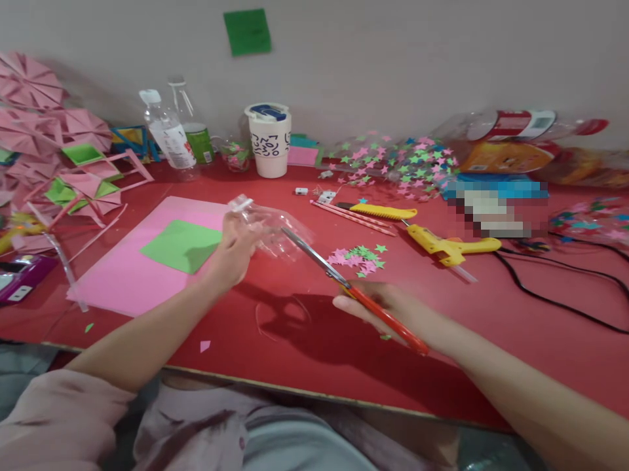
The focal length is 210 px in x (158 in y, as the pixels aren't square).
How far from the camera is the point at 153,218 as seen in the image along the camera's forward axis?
36.7cm

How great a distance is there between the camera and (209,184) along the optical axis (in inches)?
18.16

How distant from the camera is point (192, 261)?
32.9 cm

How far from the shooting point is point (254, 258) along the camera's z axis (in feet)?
1.153

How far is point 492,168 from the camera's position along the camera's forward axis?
0.534 meters

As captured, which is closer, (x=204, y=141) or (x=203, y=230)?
(x=203, y=230)

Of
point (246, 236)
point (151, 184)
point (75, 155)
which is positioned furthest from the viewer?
point (151, 184)

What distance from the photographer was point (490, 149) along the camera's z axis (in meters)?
0.494

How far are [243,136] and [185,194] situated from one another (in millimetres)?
237

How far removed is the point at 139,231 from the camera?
13.48 inches

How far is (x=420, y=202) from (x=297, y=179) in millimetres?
272

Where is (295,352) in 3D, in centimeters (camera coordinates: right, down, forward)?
(-2.5, 19.5, 26.5)

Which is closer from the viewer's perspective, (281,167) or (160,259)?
(160,259)

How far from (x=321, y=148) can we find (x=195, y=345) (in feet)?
1.904

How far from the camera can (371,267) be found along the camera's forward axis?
369mm

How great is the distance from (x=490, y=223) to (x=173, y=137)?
64.2cm

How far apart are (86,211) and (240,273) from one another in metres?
0.391

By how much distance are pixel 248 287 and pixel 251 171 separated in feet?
1.285

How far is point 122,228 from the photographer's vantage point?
343 millimetres

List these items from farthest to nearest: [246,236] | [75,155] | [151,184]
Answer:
1. [151,184]
2. [75,155]
3. [246,236]

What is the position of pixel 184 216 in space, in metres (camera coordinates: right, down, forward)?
(-0.267, -0.052, 0.381)

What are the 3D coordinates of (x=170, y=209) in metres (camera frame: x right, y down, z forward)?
(-0.309, -0.077, 0.390)
